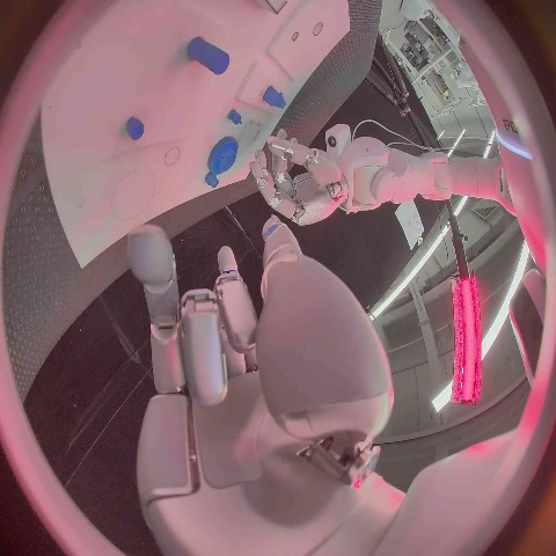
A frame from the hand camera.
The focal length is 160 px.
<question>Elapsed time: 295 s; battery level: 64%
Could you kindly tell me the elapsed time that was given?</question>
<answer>295 seconds</answer>
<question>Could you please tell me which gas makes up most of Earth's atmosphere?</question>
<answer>Nitrogen makes up most of Earth's atmosphere.</answer>
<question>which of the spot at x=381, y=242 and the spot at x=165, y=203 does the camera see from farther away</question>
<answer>the spot at x=381, y=242</answer>
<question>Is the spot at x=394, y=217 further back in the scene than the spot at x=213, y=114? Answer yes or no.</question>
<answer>yes</answer>
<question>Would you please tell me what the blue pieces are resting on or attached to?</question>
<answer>The blue pieces are on a light-coloured board.</answer>
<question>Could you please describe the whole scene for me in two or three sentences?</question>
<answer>A pale robotic hand fills the foreground of a round, fisheye view, and a second robotic arm and hand reach in from the right. Beyond them is a light-coloured board holding several blue parts, set over a dark surface. A glowing pink-red light and bright white strips of light appear on the right.</answer>
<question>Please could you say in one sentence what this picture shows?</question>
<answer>It shows two pale robotic hands near a light-coloured board with blue parts on it, seen through a fisheye lens.</answer>
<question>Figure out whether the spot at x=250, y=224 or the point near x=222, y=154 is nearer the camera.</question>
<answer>the point near x=222, y=154</answer>
